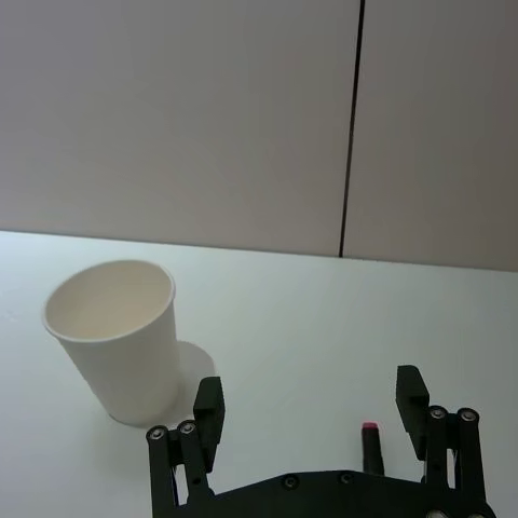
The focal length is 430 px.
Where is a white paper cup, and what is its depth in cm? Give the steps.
Location: (111, 315)
Endpoints: (84, 269), (176, 395)
Span in the image = √((176 − 84)² + (395 − 269)²) = 156 px
Actual span ≈ 12.8 cm
Distance = focal length × actual span / span in the image = 430 × 12.8 / 156 = 35.3 cm
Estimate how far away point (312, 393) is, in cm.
38.6
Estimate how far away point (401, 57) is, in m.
0.377
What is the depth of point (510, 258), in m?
0.487
